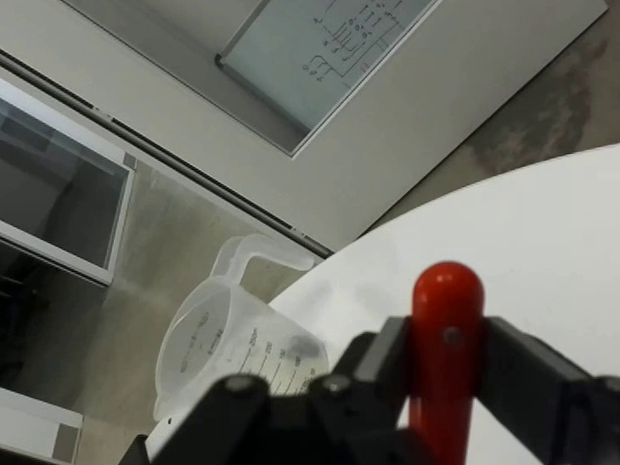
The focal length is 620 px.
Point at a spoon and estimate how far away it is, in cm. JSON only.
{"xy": [448, 294], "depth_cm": 15.0}
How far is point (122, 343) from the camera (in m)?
3.044
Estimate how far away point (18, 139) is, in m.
4.028
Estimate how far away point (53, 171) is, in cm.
410.0
